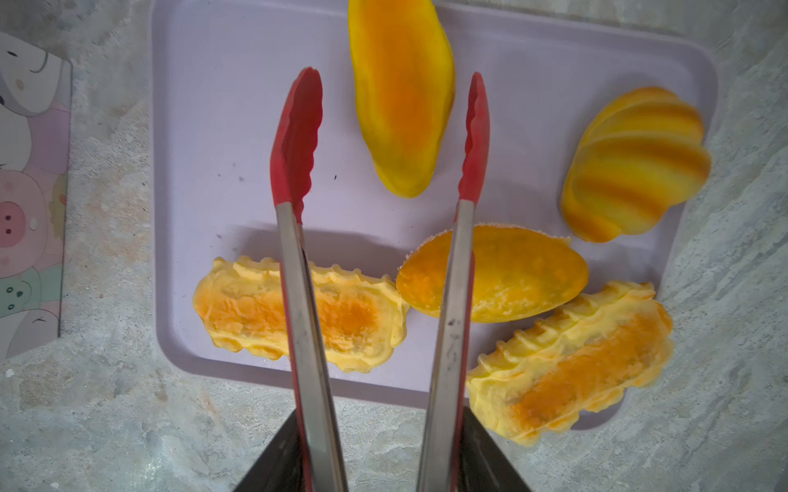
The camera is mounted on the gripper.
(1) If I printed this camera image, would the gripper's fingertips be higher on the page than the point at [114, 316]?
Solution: No.
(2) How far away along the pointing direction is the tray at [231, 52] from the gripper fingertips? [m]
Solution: About 0.175 m, forward only.
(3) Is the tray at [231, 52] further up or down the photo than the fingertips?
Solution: In the photo, the tray at [231, 52] appears further up.
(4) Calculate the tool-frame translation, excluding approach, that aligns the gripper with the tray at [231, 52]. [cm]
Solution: Shift 10.0 cm left and 12.6 cm up.
